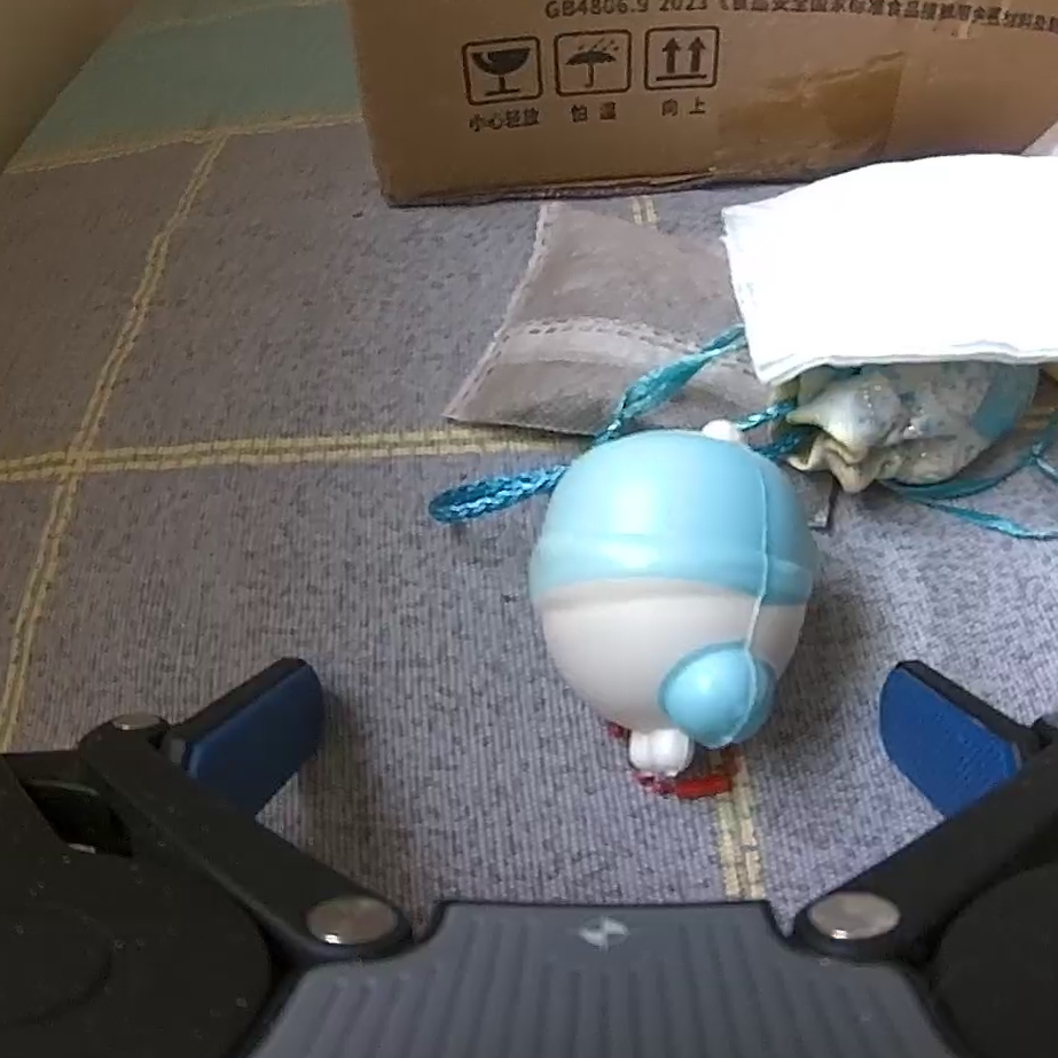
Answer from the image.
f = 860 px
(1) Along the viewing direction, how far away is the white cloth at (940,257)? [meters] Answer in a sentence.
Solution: The white cloth at (940,257) lies at roughly 0.167 meters from the camera.
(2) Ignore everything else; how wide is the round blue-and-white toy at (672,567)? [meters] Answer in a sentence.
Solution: To grasp the round blue-and-white toy at (672,567), the gripper must open about 0.045 meters.
